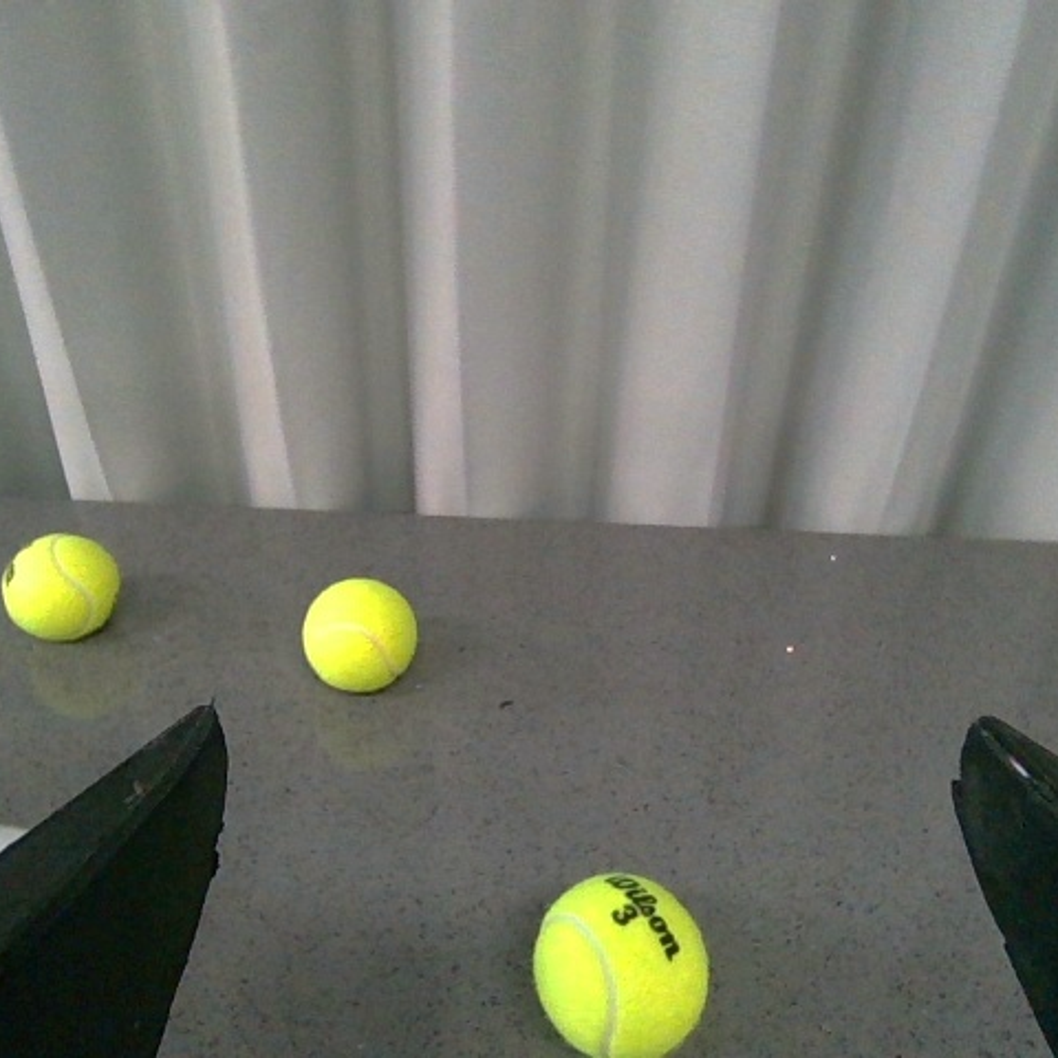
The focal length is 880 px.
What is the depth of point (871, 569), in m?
0.669
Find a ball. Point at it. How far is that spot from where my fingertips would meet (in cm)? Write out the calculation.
Where the fingertips would meet: pixel (574, 736), depth ≈ 10.0 cm
Ball: pixel (620, 948), depth ≈ 32.1 cm
Ahead = object depth − fingertip depth = 32.1 − 10.0 = 22.1 cm
Right of the fingertips ≈ 3.4 cm
Down from the fingertips ≈ 12.8 cm
Straight-line distance = √(ahead² + right² + down²) = √(22.1² + 3.4² + 12.8²) = 25.8 cm
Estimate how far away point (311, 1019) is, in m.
0.359
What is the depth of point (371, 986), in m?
0.372
